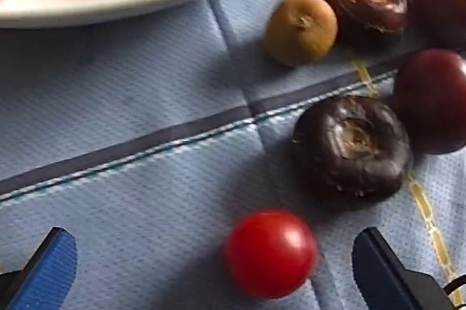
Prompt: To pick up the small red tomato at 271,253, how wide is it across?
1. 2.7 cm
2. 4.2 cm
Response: 1

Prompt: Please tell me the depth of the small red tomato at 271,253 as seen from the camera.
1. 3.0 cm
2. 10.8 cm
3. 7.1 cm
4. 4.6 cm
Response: 2

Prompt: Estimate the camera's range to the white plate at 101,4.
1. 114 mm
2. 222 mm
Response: 1

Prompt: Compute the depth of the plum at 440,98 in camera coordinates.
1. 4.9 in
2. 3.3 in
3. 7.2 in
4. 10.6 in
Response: 1

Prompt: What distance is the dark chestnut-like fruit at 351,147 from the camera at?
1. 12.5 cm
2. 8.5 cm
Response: 1

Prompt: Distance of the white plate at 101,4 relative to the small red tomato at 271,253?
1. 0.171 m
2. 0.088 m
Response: 2

